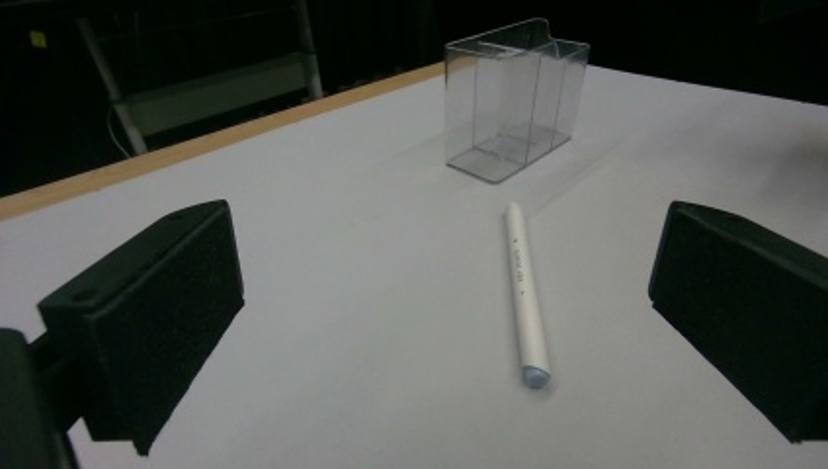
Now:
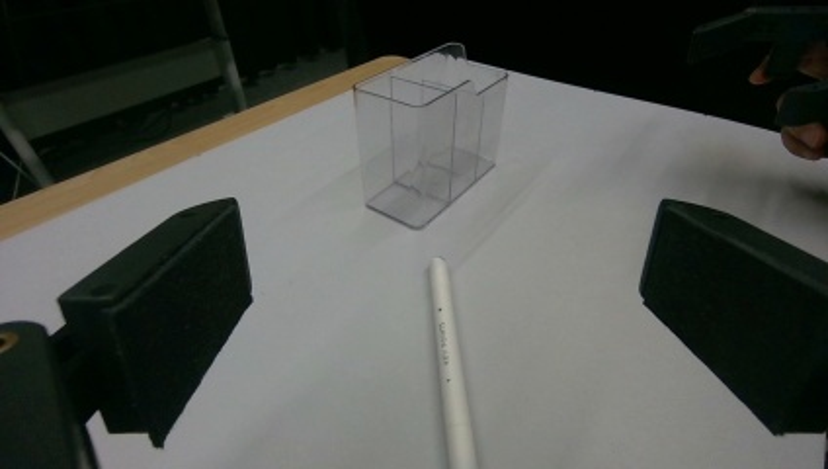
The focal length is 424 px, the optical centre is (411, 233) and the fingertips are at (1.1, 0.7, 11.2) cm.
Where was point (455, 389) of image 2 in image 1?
[529, 301]
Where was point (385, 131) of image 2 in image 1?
[468, 107]
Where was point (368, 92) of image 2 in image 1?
[457, 52]
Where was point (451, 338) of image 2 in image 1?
[526, 263]
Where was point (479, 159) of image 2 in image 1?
[555, 132]
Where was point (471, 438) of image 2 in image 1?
[544, 343]
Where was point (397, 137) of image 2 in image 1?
[479, 113]
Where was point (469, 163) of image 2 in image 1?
[546, 134]
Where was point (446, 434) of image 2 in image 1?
[519, 336]
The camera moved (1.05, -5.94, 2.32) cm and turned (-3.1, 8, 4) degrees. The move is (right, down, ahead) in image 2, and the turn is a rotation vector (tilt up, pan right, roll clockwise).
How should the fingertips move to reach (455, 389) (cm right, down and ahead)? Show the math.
Same point in image 1: (529, 301)
Lens distortion: small
Corrected for the turn = (529, 301) rotated by (3.1, -8, -4) degrees = (470, 270)
Parallax in y = 270 - 389 = -119 px
Pixels from centre = 270 - 233 = 37 px
Depth = (focal length * move down - pixels from centre * move ahead) / parallax = (424 * (-5.94) - 37 * 2.32) / (-119) = (-2518.56 - 85.84) / (-119) = -2604.4 / (-119) = 21.9 cm
Right of the camera = (x - centre x) * depth / focal length = (455 - 411) * 21.9 / 424 = 2.3 cm
Down from the camera = (y - centre y) * depth / focal length = (389 - 233) * 21.9 / 424 = 8.1 cm
From the fingertips = (right, down, depth) - fingertips = (2.3, 8.1, 21.9) - (1.1, 0.7, 11.2) = (1.2, 7.4, 10.7) cm
If I closed now, would that point be between the fingertips? no
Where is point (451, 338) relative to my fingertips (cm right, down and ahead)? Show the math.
Same point in image 1: (526, 263)
Lens distortion: small
Corrected for the turn = (526, 263) rotated by (3.1, -8, -4) degrees = (465, 234)
Parallax in y = 234 - 338 = -104 px
Pixels from centre = 234 - 233 = 1 px
Depth = (focal length * move down - pixels from centre * move ahead) / parallax = (424 * (-5.94) - 1 * 2.32) / (-104) = (-2518.56 - 2.32) / (-104) = -2520.88 / (-104) = 24.2 cm
Right of the camera = (x - centre x) * depth / focal length = (451 - 411) * 24.2 / 424 = 2.3 cm
Down from the camera = (y - centre y) * depth / focal length = (338 - 233) * 24.2 / 424 = 6.0 cm
From the fingertips = (right, down, depth) - fingertips = (2.3, 6.0, 24.2) - (1.1, 0.7, 11.2) = (1.2, 5.3, 13.0) cm
If I closed now, would that point be between the fingertips? no
